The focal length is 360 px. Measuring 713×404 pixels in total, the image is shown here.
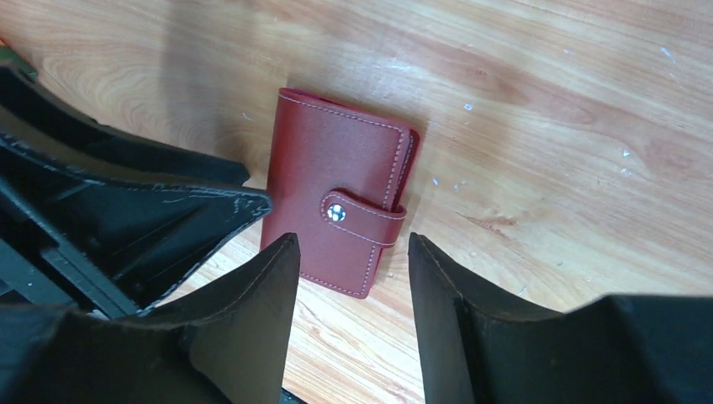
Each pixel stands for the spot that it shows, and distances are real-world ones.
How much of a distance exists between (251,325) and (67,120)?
150mm

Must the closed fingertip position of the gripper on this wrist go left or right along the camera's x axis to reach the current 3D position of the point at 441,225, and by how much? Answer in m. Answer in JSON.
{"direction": "right", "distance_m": 0.054}

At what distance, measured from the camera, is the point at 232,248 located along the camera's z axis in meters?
0.255

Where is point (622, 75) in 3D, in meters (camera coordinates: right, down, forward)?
(0.109, -0.050, 0.144)

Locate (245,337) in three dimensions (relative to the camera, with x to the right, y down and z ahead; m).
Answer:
(-0.023, 0.030, 0.078)

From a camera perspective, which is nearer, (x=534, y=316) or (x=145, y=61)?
(x=534, y=316)

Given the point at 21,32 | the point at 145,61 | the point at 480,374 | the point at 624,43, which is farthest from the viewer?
the point at 21,32

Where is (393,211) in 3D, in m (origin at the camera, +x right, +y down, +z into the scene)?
(0.021, 0.006, 0.188)

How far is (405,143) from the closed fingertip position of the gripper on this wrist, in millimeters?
59

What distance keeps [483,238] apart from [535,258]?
0.088ft

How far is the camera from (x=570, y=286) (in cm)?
18.0

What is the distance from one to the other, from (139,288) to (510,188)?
0.181m

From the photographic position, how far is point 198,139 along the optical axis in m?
0.234

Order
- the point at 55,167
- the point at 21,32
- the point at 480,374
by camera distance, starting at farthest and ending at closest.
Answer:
the point at 21,32 → the point at 55,167 → the point at 480,374

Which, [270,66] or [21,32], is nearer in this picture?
[270,66]

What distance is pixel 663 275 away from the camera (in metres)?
0.163

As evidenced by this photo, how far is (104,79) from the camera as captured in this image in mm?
246

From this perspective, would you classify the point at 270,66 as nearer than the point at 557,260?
No

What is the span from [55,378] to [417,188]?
0.171m

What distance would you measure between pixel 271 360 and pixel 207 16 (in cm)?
19.0

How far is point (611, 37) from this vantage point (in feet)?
0.465

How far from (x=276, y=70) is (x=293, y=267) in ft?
0.387

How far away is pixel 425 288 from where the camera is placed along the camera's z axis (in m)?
0.108

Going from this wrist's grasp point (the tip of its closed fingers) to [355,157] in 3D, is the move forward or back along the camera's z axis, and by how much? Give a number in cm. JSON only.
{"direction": "forward", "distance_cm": 3.3}

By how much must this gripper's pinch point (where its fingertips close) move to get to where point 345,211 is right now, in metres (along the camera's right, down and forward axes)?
(0.002, -0.012, 0.041)

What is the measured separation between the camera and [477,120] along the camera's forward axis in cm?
17.0

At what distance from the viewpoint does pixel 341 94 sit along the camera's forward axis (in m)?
0.189
